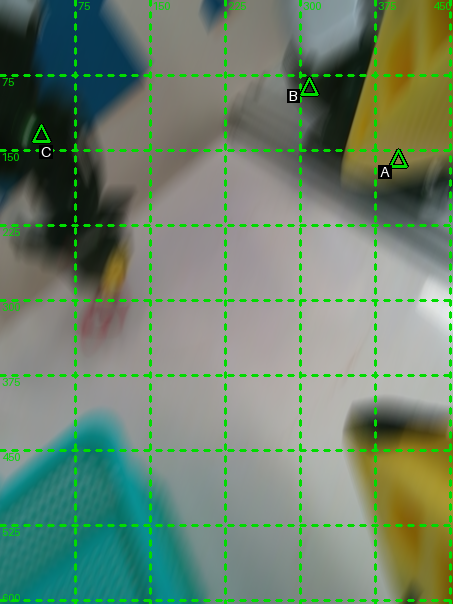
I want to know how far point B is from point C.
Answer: Measured point to point, point B and point C are 24.5 cm apart.
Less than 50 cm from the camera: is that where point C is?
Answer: yes
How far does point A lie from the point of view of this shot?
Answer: The range from the camera to point A is 8.2 cm.
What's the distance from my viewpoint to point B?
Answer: Measured from the camera, point B is 34.8 cm away.
